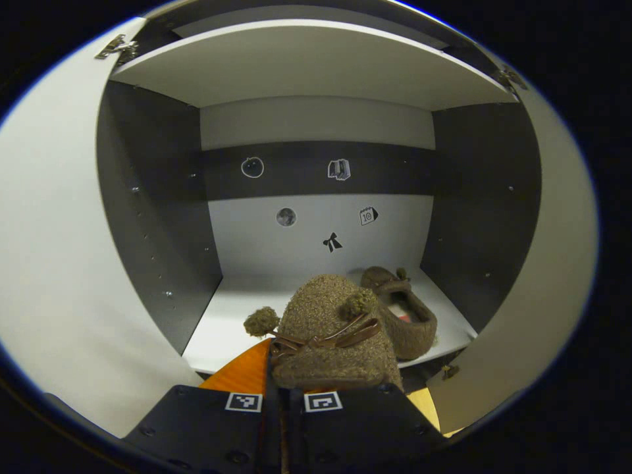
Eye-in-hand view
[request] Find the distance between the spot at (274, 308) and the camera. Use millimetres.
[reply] About 388 millimetres.
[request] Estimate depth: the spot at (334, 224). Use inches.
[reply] About 17.8 inches.
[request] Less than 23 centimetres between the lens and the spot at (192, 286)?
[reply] No.
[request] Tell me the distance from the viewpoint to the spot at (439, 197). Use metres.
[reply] About 0.408 metres.
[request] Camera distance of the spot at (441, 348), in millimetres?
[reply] About 260 millimetres.
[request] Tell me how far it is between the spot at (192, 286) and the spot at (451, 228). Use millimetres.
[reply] About 513 millimetres.
